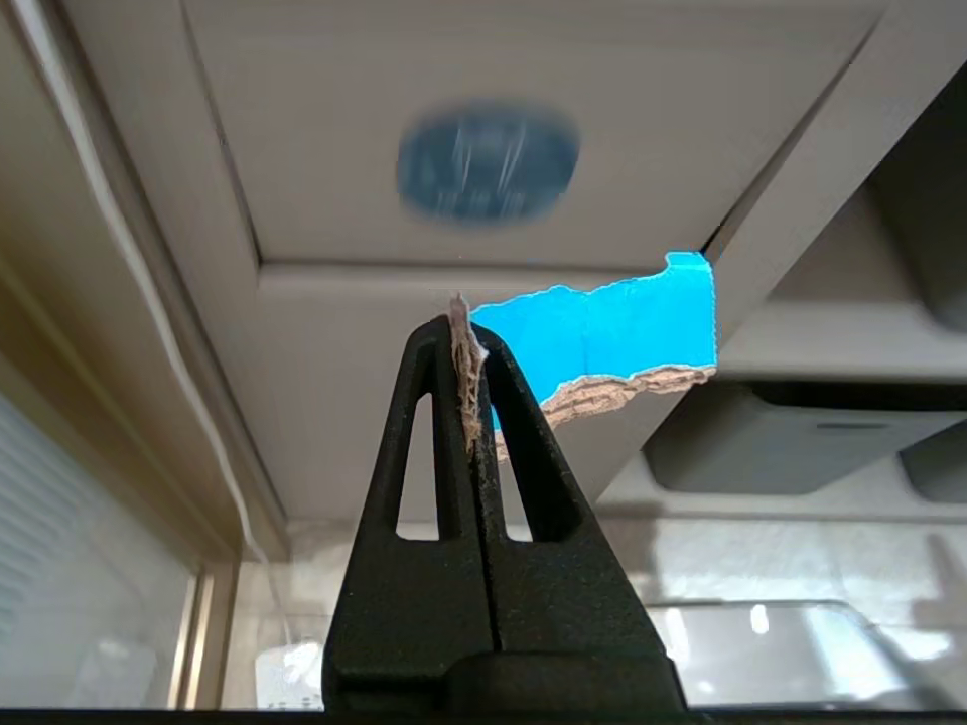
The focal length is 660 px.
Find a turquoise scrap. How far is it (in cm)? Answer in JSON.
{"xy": [624, 328], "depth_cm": 13.5}
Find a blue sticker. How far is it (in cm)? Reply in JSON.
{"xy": [490, 152], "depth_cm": 35.7}
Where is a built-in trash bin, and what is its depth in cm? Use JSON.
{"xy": [753, 436], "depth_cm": 70.5}
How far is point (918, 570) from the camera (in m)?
0.888
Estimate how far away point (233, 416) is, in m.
0.622
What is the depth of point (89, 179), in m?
0.288
